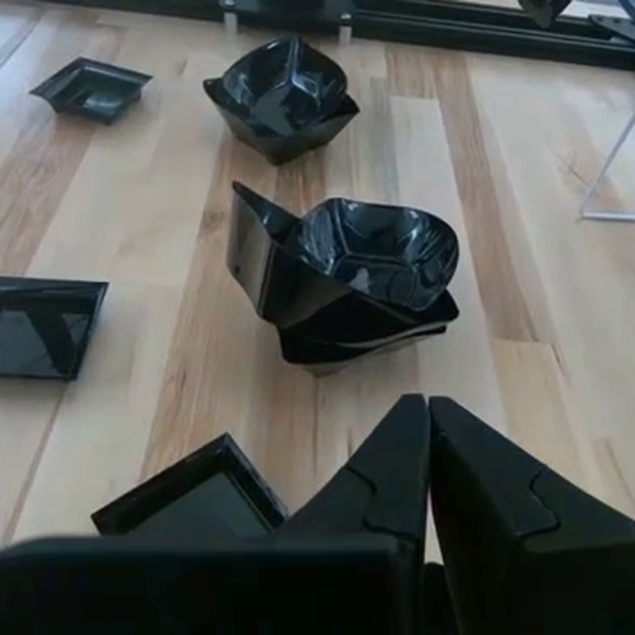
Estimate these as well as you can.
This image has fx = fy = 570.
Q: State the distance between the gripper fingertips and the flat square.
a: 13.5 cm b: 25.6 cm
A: b: 25.6 cm
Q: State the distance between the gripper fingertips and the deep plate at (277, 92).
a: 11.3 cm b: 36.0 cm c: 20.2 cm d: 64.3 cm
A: b: 36.0 cm
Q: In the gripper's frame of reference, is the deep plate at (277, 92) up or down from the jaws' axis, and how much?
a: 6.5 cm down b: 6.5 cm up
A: b: 6.5 cm up
